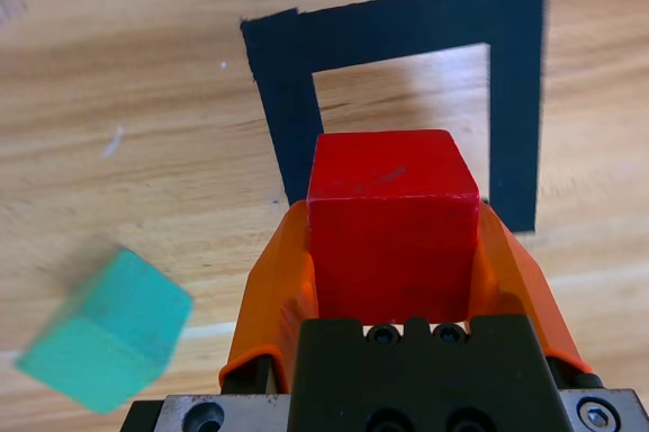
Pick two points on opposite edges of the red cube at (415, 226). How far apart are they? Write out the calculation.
True span ≈ 4.3 cm
Opposite edges: (309, 230), (477, 224)
Span in the image = √((477 - 309)² + (230 - 224)²) = 168 px
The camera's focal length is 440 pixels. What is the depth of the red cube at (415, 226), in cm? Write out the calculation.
Distance from the camera = focal length · true span / span in the image = 440 · 4.3 / 168 = 11.3 cm
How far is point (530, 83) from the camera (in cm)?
16.1
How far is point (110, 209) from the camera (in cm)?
18.0
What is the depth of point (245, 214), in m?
0.18
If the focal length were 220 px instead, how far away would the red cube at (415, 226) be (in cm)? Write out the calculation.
Distance from the camera = focal length · true span / span in the image = 220 · 4.3 / 168 = 5.6 cm
